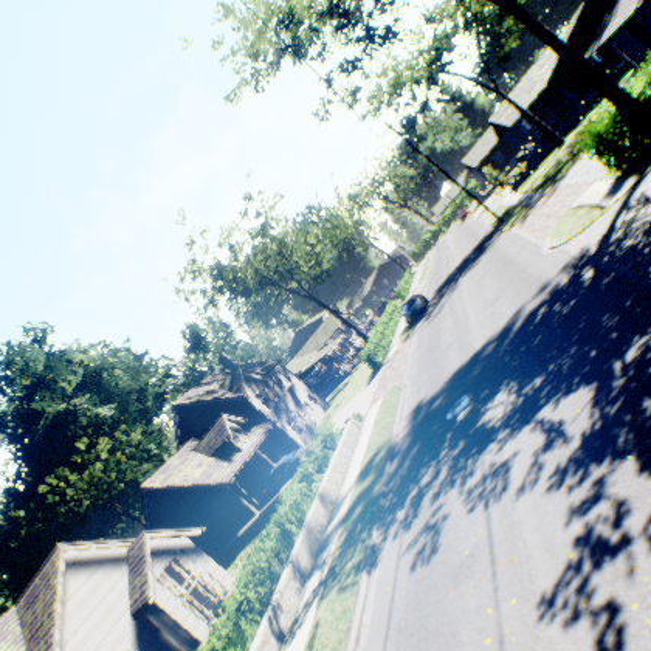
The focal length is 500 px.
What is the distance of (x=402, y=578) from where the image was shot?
34.1 ft

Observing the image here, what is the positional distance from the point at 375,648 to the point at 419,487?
515 cm

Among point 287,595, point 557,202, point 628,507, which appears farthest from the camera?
point 557,202

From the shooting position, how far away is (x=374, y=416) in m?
26.0

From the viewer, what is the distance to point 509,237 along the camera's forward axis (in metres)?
33.4

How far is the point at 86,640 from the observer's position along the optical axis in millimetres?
18260

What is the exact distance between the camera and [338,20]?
2734 centimetres

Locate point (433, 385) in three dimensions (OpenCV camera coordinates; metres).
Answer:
(4.41, 2.65, 21.07)

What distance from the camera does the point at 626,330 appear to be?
10.9m

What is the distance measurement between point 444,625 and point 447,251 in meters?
64.4

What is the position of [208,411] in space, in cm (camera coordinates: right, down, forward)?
(-1045, 779, 4241)

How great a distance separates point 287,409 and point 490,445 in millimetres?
33735

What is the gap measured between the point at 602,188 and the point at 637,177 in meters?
3.24

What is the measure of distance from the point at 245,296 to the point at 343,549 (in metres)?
41.1

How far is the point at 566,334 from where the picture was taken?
13.4 m

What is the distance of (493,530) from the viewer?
904 centimetres

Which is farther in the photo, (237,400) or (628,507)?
(237,400)

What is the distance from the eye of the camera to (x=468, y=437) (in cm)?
1344

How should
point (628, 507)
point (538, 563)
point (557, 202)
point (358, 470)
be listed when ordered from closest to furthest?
point (628, 507)
point (538, 563)
point (358, 470)
point (557, 202)

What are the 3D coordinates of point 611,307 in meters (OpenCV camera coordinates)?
(6.63, -0.30, 12.41)

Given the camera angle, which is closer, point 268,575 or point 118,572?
point 268,575

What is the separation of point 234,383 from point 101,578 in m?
23.0

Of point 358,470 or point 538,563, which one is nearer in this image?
point 538,563
